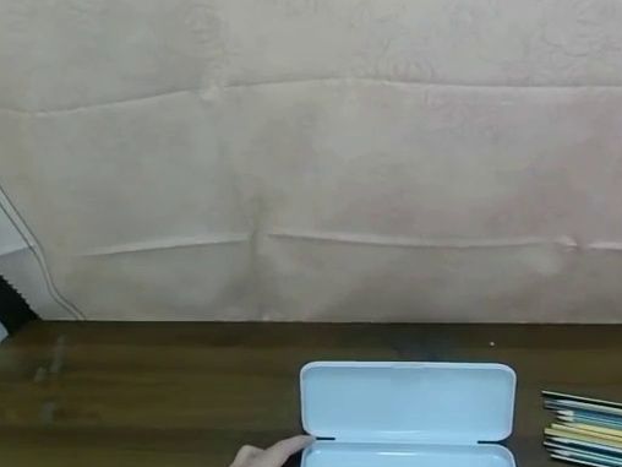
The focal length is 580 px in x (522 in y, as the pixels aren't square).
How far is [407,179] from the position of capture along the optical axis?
1.802 feet

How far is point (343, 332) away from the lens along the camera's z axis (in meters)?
0.719

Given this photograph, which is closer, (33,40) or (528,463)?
(33,40)

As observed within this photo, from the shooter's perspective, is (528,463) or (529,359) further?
(529,359)

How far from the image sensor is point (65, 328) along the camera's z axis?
76.7cm

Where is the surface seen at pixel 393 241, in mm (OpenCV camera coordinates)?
(87, 10, 607)

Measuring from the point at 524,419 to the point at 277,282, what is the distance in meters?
0.314

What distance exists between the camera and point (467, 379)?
54.5 cm

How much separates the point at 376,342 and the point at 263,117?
0.340 m

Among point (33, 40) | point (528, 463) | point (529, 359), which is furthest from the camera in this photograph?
point (529, 359)

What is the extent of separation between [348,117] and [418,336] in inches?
13.25

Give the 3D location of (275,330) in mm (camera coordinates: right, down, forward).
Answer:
(-44, 135, 727)

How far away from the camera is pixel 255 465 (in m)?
0.521

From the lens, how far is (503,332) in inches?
27.77

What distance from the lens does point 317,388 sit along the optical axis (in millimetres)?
563

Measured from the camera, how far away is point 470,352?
673 mm

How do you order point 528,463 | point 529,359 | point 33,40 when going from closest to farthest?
point 33,40
point 528,463
point 529,359

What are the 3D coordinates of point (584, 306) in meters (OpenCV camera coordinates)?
(0.320, 0.095, 0.672)

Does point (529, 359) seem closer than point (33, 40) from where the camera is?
No

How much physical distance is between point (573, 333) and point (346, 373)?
0.320m

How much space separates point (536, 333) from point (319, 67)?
1.468 feet

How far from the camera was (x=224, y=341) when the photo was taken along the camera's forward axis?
714 millimetres

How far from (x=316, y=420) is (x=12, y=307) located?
16.85 inches
